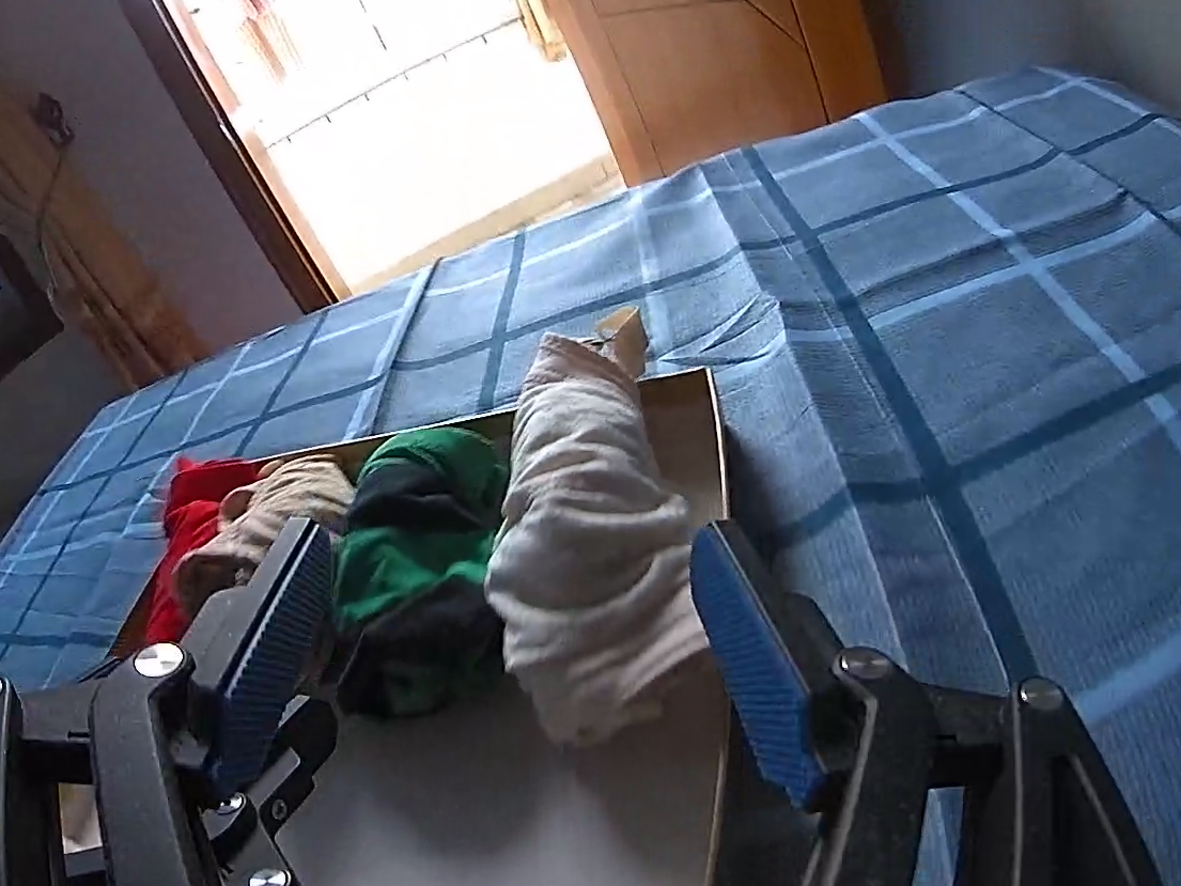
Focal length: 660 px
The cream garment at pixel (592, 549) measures 0.06m across.
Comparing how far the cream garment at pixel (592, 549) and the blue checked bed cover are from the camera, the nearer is the cream garment.
